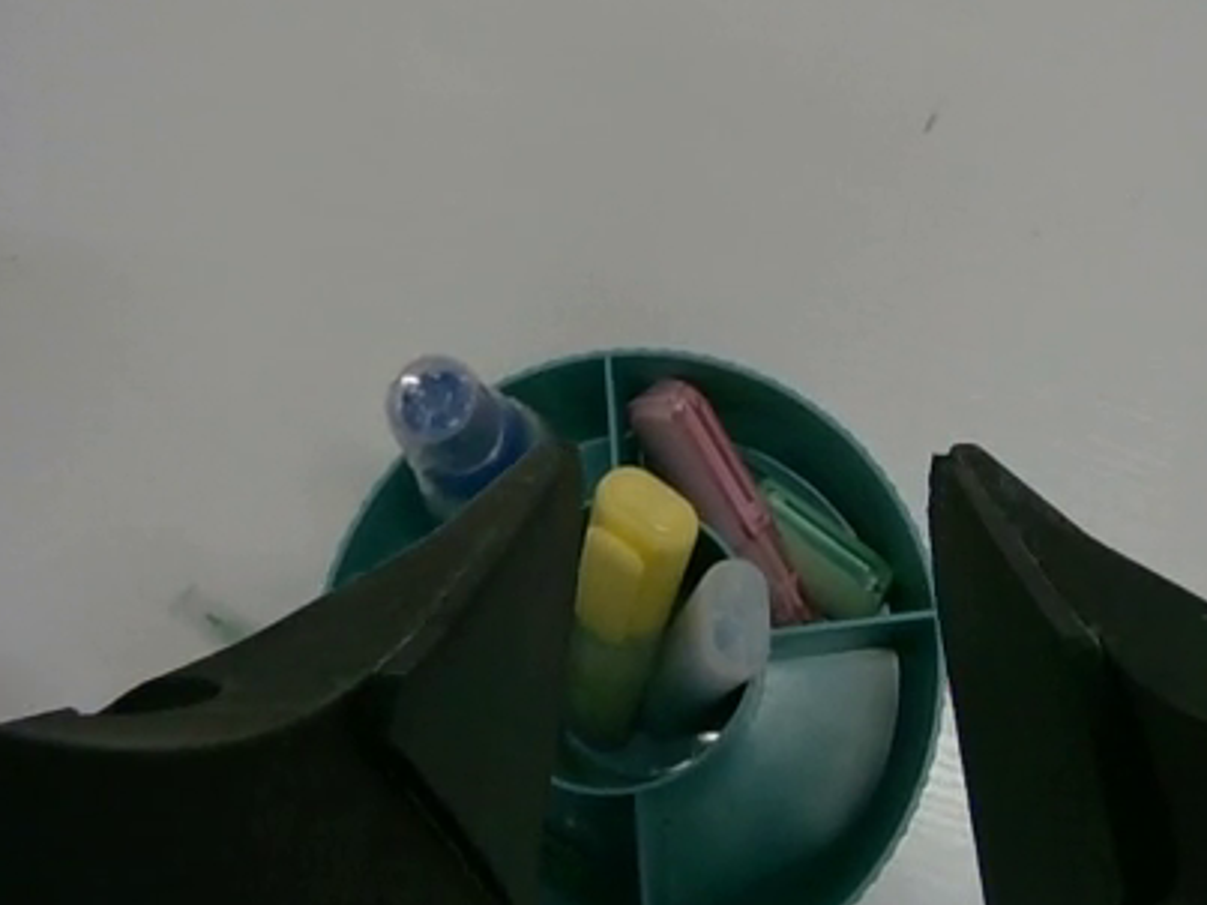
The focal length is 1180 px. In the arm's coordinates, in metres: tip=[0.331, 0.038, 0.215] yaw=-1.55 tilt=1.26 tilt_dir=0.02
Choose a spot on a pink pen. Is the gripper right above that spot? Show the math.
Pink pen: at (678, 427)
Spot straight below the gripper: (761, 588)
Error right in the image ≈ -0.022 m
Error up in the image ≈ 0.051 m
Image right, in the arm's axes = (cos(yaw), sin(yaw)) = (cos(-1.55), sin(-1.55)) = (0.021, -1.000)
Image up, in the arm's axes = (-sin(yaw), cos(yaw)) = (1.000, 0.021)
Move = error right × image right + error up × image up = -0.022 × (0.021, -1.000) + 0.051 × (1.000, 0.021) = (0.051, 0.023) m
New position = tip + move = (0.331, 0.038) + (0.051, 0.023) = (0.382, 0.061) m
Distance to move = √(0.051² + 0.023²) = 0.056 m
Lined up (within 0.02 m)? 0.056 ≥ 0.02, so no
